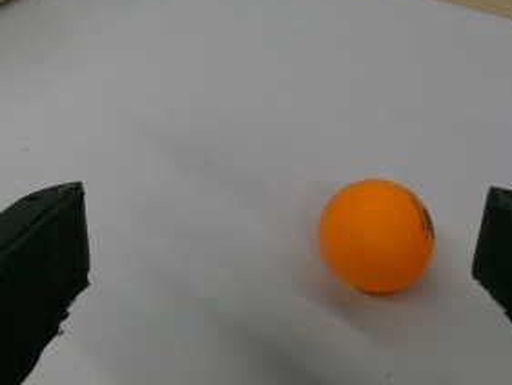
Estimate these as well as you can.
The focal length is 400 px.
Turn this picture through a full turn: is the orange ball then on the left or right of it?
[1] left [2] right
[2] right
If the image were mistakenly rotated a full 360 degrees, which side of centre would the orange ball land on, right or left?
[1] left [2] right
[2] right
